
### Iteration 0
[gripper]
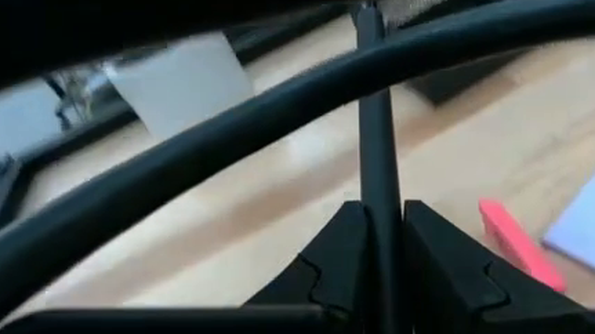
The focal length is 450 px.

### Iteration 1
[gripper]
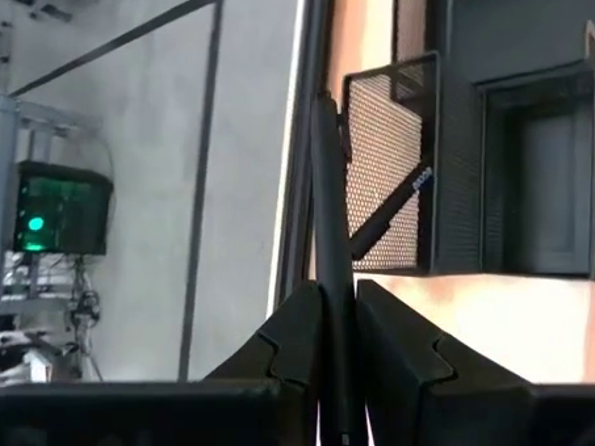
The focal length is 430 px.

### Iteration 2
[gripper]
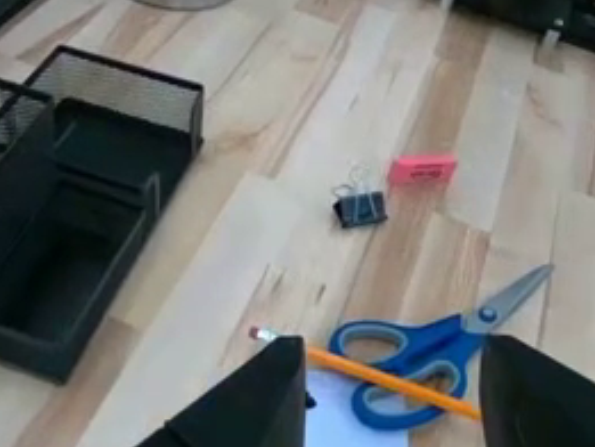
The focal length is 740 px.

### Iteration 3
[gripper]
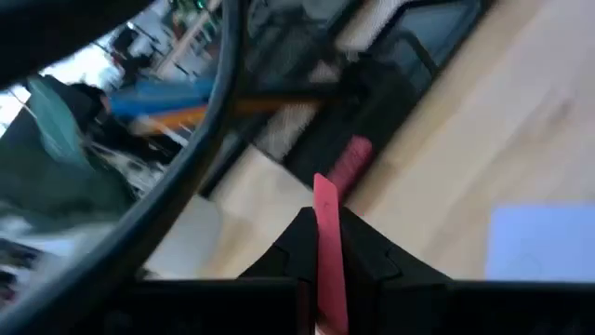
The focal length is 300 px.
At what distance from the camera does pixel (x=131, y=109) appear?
Approx. 0.202 metres.

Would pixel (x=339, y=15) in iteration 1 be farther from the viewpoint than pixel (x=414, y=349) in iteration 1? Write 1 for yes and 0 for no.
1

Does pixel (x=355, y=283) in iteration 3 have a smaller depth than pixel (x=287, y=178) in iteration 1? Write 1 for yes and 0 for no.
1

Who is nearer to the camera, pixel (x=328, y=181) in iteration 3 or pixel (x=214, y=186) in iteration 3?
Pixel (x=328, y=181) in iteration 3.

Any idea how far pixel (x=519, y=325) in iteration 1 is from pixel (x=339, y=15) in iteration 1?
Approx. 0.282 metres.

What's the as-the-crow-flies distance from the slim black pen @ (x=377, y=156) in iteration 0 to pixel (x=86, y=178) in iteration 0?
Approx. 0.373 metres.

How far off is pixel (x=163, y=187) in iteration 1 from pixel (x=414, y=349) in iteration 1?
Approx. 2.214 metres.

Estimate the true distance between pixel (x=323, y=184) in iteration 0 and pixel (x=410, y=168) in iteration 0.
Approx. 0.054 metres.

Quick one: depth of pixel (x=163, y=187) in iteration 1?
Approx. 2.160 metres.

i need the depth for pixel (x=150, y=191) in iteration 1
Approx. 2.245 metres.

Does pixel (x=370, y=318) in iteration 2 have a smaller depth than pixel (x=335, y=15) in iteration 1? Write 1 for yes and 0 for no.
0

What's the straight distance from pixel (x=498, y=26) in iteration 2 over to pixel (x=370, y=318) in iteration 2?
Approx. 0.401 metres.

